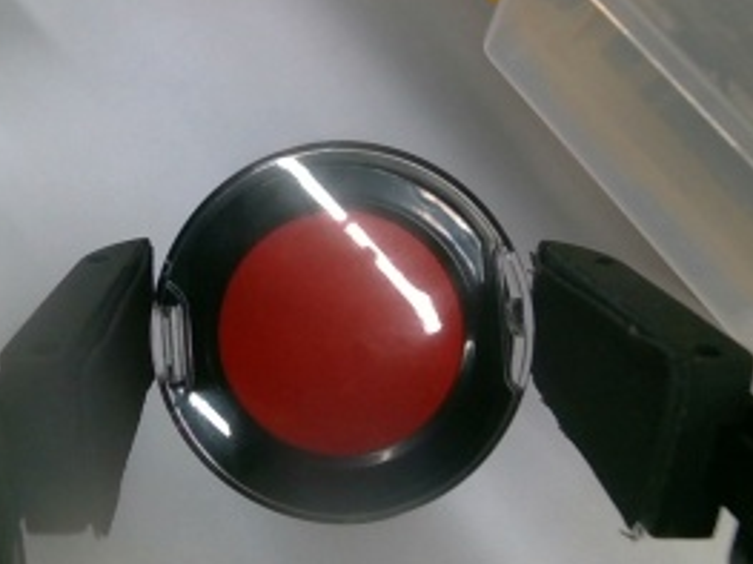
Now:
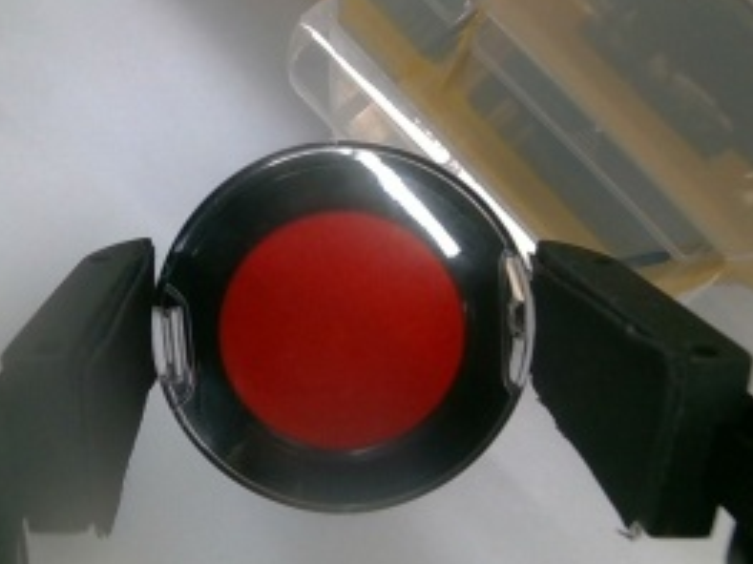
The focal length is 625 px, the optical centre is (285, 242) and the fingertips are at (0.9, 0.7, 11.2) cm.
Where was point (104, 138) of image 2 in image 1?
[173, 87]
